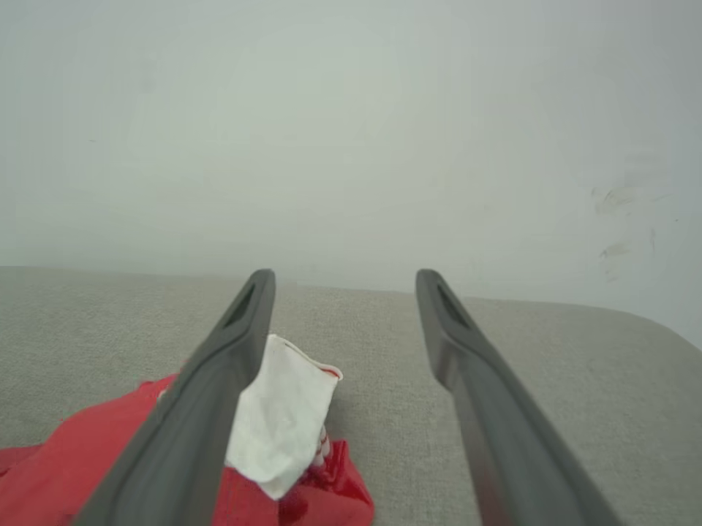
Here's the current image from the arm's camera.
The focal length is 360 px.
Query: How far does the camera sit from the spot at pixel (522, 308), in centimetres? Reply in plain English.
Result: From the lens, the spot at pixel (522, 308) is about 43.9 centimetres away.
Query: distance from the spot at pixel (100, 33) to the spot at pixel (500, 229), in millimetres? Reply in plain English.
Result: Between the spot at pixel (100, 33) and the spot at pixel (500, 229), the distance is 686 millimetres.
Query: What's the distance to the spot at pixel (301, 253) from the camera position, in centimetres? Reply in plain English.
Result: The camera sees the spot at pixel (301, 253) at a depth of 62.3 centimetres.
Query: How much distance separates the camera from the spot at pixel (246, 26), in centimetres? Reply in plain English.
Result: Along the camera's viewing axis, the spot at pixel (246, 26) is 49.0 centimetres out.
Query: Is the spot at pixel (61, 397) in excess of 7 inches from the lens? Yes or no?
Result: yes
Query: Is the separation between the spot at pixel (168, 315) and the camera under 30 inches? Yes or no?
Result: yes
